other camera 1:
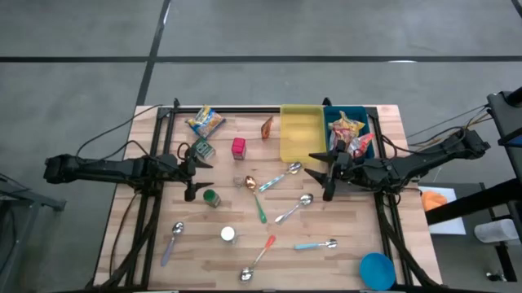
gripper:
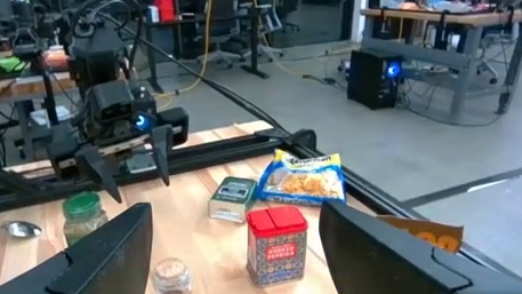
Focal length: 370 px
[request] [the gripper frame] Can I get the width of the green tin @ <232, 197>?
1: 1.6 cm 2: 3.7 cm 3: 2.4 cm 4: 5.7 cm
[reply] 4: 5.7 cm
